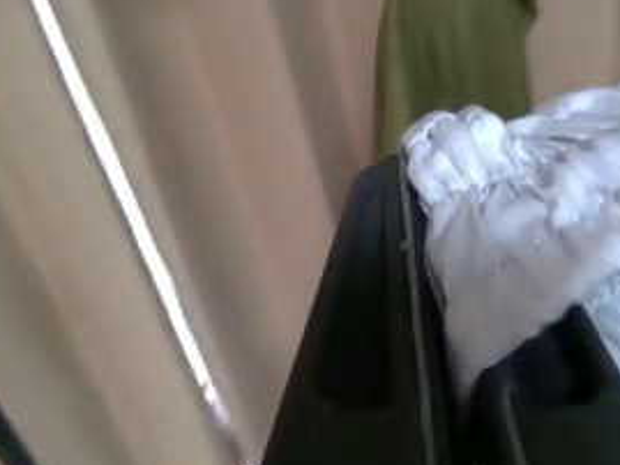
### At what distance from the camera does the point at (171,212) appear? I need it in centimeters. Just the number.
80.7

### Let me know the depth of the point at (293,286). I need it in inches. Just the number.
37.0

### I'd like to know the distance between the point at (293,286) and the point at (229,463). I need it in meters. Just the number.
0.280

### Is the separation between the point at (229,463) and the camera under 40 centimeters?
no

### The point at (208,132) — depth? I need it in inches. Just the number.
31.3

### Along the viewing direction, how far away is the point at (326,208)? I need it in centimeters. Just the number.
88.1

